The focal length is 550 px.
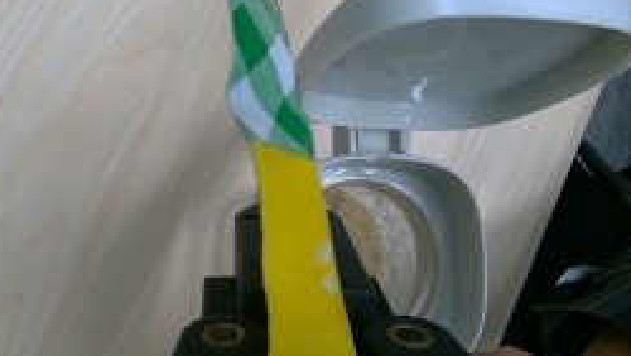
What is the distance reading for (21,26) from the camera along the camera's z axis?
0.818 feet

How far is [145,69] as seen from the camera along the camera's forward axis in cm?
26.6

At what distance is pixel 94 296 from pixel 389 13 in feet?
0.642

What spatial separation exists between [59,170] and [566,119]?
0.927ft

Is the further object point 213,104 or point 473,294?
point 213,104

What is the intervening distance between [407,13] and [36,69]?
0.203 meters

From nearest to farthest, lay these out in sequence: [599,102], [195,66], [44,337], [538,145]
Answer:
[44,337], [195,66], [538,145], [599,102]

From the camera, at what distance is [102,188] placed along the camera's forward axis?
25.2cm

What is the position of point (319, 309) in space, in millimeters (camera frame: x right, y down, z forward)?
(0, 18, 74)

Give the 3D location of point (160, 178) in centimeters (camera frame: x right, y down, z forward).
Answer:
(-7.6, 0.0, 26.2)

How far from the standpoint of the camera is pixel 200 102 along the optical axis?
0.273m

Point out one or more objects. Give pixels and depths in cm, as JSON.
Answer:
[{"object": "grey container", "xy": [458, 289], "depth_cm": 20.2}]

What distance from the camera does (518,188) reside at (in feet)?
1.073

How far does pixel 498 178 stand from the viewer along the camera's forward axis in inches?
12.74

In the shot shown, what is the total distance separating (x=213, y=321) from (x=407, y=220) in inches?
5.60

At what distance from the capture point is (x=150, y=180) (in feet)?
0.854

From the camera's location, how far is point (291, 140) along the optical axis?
0.094 metres

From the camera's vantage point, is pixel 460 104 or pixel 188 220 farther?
pixel 188 220
